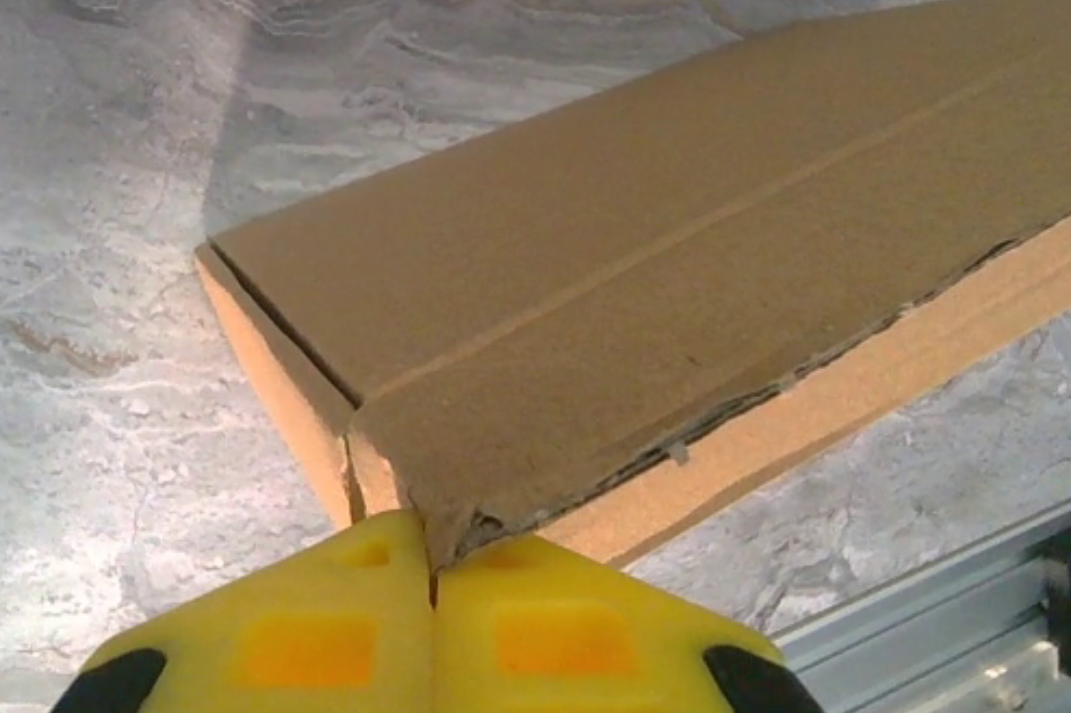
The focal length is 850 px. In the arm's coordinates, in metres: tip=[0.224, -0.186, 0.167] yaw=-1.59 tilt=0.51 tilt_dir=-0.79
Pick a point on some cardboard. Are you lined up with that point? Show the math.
Cardboard: at (577, 326)
Where the gripper would land: (383, 507)
Gap right in the picture: about 0.032 m
Gap up in the picture: about 0.021 m
Picture right, in the arm's axes = (cos(yaw), sin(yaw)) = (cos(-1.59), sin(-1.59)) = (-0.019, -1.000)
Picture up, in the arm's axes = (-sin(yaw), cos(yaw)) = (1.000, -0.019)
Move = gap right * picture right + gap up * picture up = 0.032 * (-0.019, -1.000) + 0.021 * (1.000, -0.019) = (0.020, -0.032) m
Goal = tip + move = (0.224, -0.186) + (0.020, -0.032) = (0.244, -0.218) m
Length of the move = sqrt(0.020^2 + (-0.032)^2) = 0.038 m
Lined up (within 0.02 m)? 0.038 >= 0.02, so no
